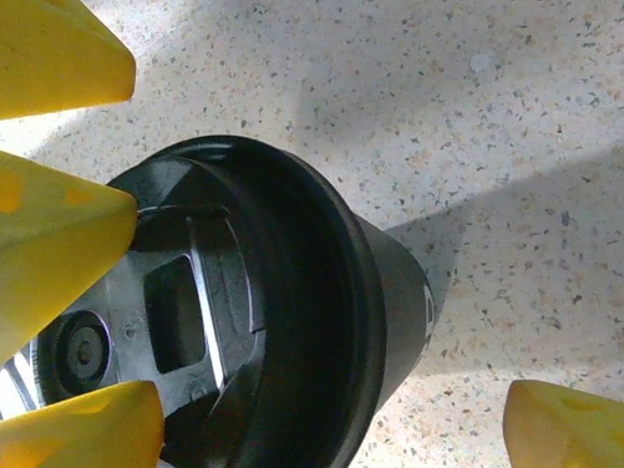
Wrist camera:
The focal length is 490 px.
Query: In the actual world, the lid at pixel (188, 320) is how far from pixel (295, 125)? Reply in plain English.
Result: About 0.155 m.
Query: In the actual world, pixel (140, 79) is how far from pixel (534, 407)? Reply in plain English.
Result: About 0.276 m.
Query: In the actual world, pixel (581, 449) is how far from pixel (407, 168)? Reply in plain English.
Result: About 0.152 m.
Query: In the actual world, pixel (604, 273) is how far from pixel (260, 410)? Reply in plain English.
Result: About 0.142 m.
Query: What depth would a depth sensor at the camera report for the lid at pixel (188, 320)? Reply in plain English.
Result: Around 0.097 m.
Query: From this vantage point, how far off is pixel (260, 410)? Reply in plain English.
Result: It's 0.085 m away.
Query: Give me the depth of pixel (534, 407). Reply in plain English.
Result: Approximately 0.080 m.
